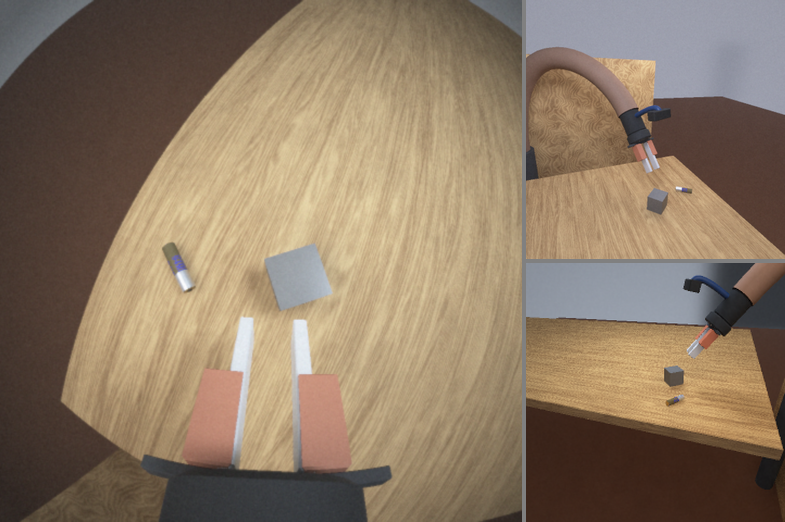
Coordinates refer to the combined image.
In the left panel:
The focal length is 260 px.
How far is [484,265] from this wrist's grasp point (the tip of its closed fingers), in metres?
0.282

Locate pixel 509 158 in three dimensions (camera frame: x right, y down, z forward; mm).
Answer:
(412, -174, 264)

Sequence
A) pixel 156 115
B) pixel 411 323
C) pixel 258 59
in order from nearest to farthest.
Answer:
pixel 411 323, pixel 258 59, pixel 156 115

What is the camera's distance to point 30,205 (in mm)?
1139

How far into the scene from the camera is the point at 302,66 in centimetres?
30.4

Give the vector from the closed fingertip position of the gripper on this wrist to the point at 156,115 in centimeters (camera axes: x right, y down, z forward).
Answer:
(-59.2, -83.3, 104.5)

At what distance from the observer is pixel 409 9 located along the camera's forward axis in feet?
1.212

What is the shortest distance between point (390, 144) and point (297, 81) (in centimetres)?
15.3

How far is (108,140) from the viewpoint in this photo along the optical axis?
3.867ft

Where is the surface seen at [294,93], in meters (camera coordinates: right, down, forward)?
(0.042, -0.221, 0.291)

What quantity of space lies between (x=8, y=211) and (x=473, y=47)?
95.84 inches

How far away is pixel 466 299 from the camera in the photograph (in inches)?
8.93

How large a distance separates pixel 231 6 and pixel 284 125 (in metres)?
2.379

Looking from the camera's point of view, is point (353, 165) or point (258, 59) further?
point (258, 59)

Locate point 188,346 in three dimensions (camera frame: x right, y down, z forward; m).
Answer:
(-0.070, 0.082, 0.234)

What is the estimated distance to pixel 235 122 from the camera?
0.930ft

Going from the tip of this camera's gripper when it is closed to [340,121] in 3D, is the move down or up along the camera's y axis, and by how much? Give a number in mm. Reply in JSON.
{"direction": "up", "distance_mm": 214}

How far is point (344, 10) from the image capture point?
35.2cm

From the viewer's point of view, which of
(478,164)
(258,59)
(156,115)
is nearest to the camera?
(478,164)

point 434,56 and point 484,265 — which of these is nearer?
point 484,265

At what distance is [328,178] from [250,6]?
2.403 metres

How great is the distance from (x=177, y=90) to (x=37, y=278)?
1.309m

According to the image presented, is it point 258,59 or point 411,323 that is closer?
point 411,323

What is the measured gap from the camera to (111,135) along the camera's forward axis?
1.186 metres

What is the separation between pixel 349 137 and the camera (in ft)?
0.895

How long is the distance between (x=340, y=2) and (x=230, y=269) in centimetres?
65.6

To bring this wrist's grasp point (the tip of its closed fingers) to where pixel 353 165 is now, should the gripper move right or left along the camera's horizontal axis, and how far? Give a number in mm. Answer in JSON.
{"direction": "right", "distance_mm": 97}
